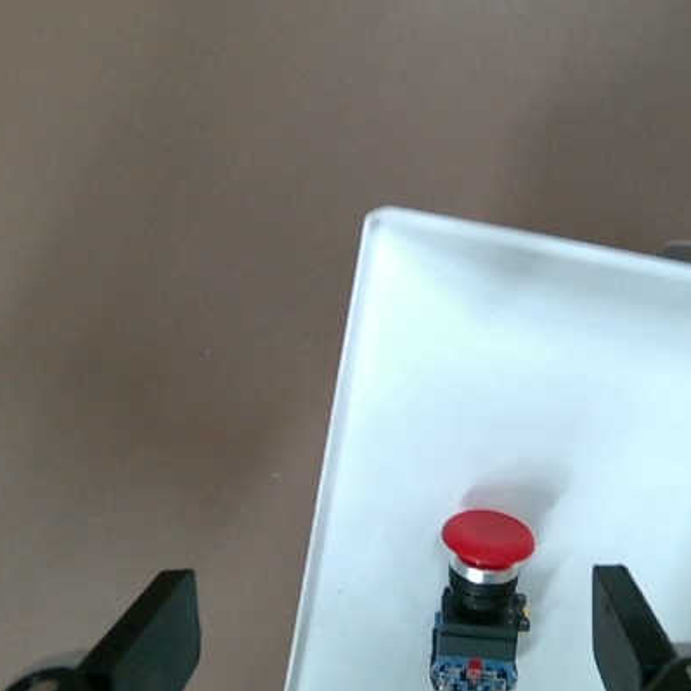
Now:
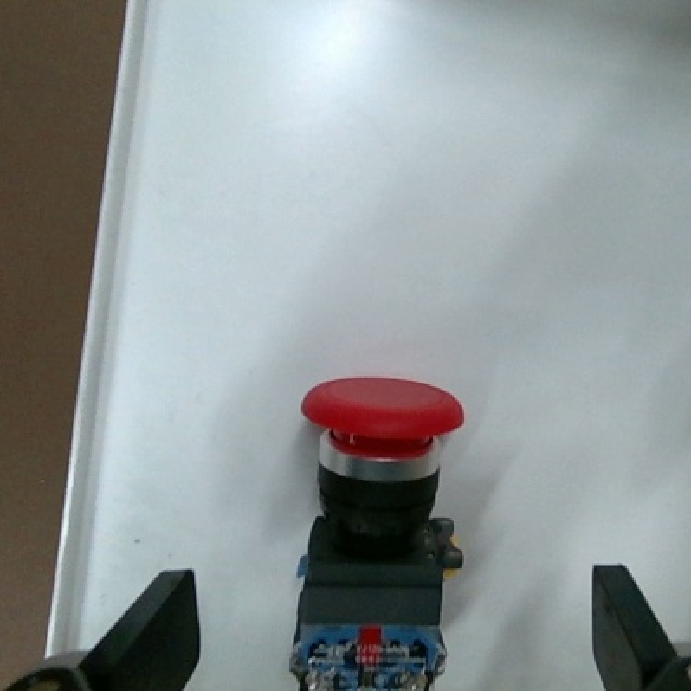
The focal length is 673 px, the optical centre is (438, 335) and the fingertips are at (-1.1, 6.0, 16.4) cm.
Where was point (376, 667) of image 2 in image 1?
[477, 681]
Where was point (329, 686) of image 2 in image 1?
[451, 689]
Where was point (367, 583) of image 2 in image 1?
[474, 636]
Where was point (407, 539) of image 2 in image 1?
[498, 612]
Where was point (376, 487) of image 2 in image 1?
[482, 586]
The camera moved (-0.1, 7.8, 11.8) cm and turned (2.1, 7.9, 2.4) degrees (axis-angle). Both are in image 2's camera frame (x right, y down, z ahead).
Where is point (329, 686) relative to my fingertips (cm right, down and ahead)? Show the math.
Same point in image 1: (451, 689)
Lens distortion: small
Corrected for the turn = (451, 689) rotated by (-2.1, -7.9, -2.4) degrees = (373, 724)
Parallax in x = 373 - 329 = 44 px
Pixels from centre = 373 - 438 = -65 px
Depth = (focal length * move right - pixels from centre * move ahead) / parallax = (673 * (-0.1) - (-65) * 11.8) / 44 = (-67.3 - (-767)) / 44 = 699.7 / 44 = 15.9 cm
Right of the camera = (x - centre x) * depth / focal length = (329 - 438) * 15.9 / 673 = -2.6 cm
Down from the camera = (y - centre y) * depth / focal length = (686 - 335) * 15.9 / 673 = 8.3 cm
Offset = (right, down, depth) - fingertips = (-2.6, 8.3, 15.9) - (-1.1, 6.0, 16.4) = (-1.5, 2.3, -0.5) cm
Between the fingers? no
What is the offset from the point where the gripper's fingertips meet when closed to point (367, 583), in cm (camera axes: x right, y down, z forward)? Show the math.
Same point in image 1: (474, 636)
Lens distortion: small
Corrected for the turn = (474, 636) rotated by (-2.1, -7.9, -2.4) degrees = (394, 667)
Parallax in y = 667 - 583 = 84 px
Pixels from centre = 667 - 335 = 332 px
Depth = (focal length * move down - pixels from centre * move ahead) / parallax = (673 * 7.8 - 332 * 11.8) / 84 = (5249.4 - 3917.6) / 84 = 1331.8 / 84 = 15.9 cm
Right of the camera = (x - centre x) * depth / focal length = (367 - 438) * 15.9 / 673 = -1.7 cm
Down from the camera = (y - centre y) * depth / focal length = (583 - 335) * 15.9 / 673 = 5.9 cm
Offset = (right, down, depth) - fingertips = (-1.7, 5.9, 15.9) - (-1.1, 6.0, 16.4) = (-0.6, -0.1, -0.5) cm
Between the fingers? yes
